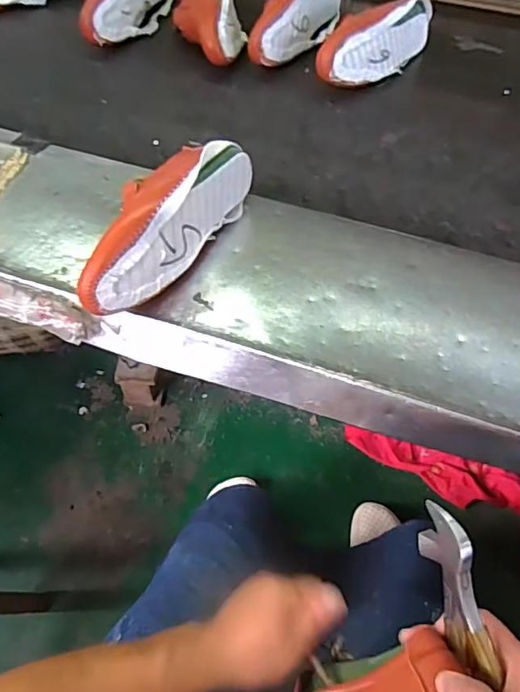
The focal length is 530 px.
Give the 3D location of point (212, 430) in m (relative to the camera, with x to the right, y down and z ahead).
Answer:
(-0.116, 0.207, 1.244)

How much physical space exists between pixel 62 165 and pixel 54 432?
0.708m

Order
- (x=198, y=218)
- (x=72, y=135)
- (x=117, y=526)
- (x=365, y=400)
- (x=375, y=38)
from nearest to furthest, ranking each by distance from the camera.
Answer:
1. (x=365, y=400)
2. (x=198, y=218)
3. (x=72, y=135)
4. (x=375, y=38)
5. (x=117, y=526)

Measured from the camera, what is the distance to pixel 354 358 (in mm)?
526

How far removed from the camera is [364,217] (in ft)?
2.339

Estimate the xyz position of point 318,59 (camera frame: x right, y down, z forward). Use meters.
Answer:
(0.086, -0.423, 0.828)

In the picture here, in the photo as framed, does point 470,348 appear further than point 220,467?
No

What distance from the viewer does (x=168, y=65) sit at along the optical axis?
944mm

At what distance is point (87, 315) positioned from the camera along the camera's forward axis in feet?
1.811

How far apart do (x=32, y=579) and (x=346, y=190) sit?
92.5 cm

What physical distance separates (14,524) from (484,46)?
1285 millimetres

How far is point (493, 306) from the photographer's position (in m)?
0.565

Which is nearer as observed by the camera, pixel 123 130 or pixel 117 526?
pixel 123 130

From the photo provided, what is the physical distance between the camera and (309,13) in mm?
923

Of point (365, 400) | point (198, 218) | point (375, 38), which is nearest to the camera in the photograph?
point (365, 400)

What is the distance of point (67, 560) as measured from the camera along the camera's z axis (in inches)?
40.95

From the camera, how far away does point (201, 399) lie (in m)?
1.295

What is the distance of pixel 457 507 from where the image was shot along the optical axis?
1.148 meters

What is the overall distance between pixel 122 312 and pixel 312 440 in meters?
0.793

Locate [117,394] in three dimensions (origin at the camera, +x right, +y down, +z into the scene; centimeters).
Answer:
(-35.8, 12.4, 129.7)

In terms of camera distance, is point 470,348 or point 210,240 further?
point 210,240

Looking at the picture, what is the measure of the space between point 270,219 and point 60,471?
81.4 cm

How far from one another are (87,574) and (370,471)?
25.51 inches
